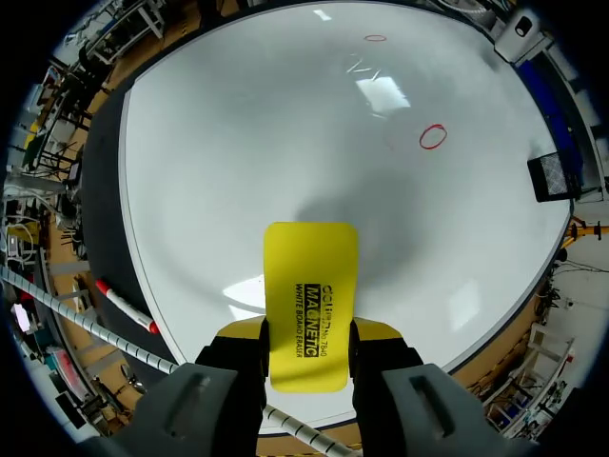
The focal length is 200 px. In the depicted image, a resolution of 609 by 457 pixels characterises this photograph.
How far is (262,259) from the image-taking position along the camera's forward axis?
0.162 meters

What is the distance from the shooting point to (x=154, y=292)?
6.41 inches

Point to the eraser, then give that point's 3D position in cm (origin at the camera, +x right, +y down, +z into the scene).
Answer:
(312, 306), at (0.2, 3.5, 9.2)

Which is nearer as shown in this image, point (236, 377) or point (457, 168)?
point (236, 377)

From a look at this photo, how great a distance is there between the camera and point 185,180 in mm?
164

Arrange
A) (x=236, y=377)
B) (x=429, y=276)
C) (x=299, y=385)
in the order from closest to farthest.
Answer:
(x=236, y=377)
(x=299, y=385)
(x=429, y=276)

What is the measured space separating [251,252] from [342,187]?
9.3cm

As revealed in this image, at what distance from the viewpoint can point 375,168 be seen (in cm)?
16.2

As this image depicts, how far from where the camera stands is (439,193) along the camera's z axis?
0.527 feet

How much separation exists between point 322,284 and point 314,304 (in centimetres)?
1.1

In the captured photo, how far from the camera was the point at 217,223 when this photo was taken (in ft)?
0.535

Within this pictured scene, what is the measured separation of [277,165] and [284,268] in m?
0.104

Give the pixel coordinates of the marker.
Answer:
[125,307]

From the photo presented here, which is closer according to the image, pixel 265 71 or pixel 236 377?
pixel 236 377

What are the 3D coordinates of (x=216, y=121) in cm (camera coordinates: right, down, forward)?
(-9.4, -11.3, 16.5)

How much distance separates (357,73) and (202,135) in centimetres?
17.7

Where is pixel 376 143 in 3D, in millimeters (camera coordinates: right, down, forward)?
(61, -81, 162)

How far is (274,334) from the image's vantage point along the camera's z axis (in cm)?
9.1

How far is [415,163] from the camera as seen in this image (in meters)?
0.161
